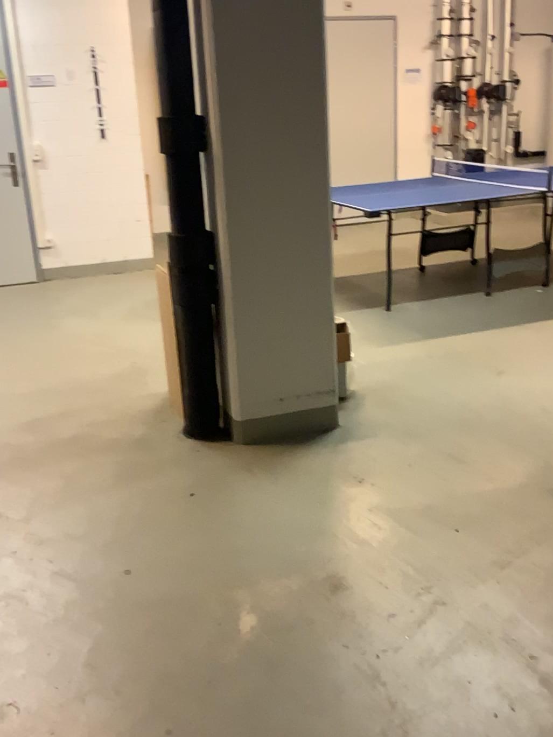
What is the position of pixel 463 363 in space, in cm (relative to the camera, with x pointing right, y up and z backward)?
(108, 3, -494)

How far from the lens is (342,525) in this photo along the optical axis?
3129 mm

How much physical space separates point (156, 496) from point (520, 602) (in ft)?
4.87

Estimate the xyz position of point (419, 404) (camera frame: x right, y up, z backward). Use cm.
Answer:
(72, -18, -430)

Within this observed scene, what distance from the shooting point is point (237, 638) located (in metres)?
2.51

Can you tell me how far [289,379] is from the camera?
3.89 meters

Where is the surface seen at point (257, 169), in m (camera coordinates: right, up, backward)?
(-0.08, 0.83, -3.59)

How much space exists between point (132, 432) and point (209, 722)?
2.06 meters

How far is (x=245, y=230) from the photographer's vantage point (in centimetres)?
367

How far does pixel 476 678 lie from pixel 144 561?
1.20m

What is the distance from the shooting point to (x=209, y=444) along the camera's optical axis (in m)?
3.91

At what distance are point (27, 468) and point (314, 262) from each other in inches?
60.1

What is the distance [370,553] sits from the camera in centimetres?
293

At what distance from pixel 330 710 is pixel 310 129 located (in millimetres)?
2343

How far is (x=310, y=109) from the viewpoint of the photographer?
3.57 meters

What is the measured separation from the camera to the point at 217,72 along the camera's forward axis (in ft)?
11.2

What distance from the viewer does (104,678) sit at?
2.37 metres
